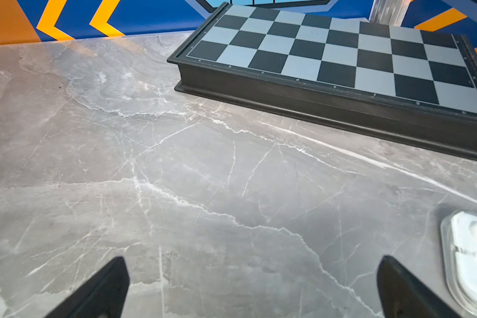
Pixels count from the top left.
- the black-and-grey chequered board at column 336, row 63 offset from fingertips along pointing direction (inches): 8.1
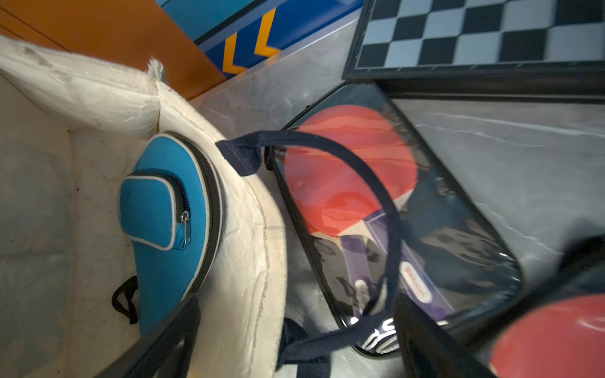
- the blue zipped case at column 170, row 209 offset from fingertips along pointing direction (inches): 5.1
